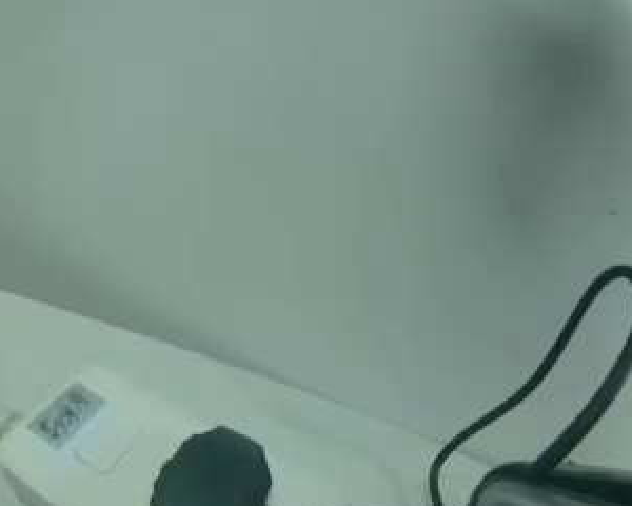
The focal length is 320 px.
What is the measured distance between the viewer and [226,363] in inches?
8.19

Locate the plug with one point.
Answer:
(213, 485)

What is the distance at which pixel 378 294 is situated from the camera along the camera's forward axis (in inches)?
7.91

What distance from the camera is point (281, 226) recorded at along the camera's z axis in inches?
7.76

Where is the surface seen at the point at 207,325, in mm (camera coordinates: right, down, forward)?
(-73, 45, 206)

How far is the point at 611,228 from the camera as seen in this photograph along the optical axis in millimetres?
184

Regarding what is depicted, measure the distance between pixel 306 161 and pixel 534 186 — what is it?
142 mm

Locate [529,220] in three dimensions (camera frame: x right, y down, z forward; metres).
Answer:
(0.138, -0.030, 0.189)

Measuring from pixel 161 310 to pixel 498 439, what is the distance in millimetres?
287

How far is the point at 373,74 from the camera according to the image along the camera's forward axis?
0.183 meters

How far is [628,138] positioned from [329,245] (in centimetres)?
23.1

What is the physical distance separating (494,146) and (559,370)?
0.180m

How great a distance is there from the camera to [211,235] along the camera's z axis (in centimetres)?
19.9

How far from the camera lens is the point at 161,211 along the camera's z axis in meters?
0.198

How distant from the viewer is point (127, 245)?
0.662ft
